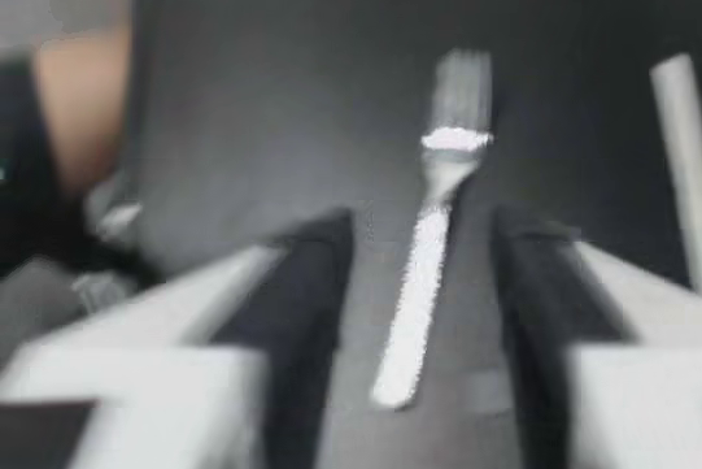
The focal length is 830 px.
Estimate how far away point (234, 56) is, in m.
0.49
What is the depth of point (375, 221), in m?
0.43
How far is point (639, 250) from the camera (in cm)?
38.7
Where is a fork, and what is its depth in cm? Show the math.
Pixel: (457, 139)
Edge pixels: (399, 408), (475, 52)
Size in the image = √((475 - 399)² + (408 - 52)²) = 364 px
Actual size ≈ 19.1 cm
Depth = focal length · actual size / size in the image = 830 · 19.1 / 364 = 43.6 cm
